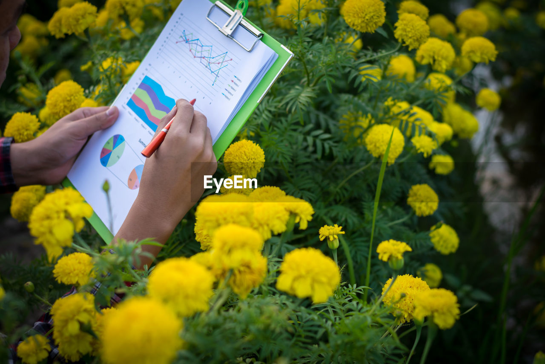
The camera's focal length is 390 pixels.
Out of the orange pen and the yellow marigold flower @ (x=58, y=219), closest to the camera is the yellow marigold flower.
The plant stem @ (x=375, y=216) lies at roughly 0.611 meters from the camera.
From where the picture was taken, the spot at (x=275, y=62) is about 0.626 meters away.
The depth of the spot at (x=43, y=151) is 0.705 meters.
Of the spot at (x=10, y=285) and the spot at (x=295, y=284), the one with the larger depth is the spot at (x=10, y=285).
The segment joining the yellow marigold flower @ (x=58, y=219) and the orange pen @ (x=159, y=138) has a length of 0.217 meters.
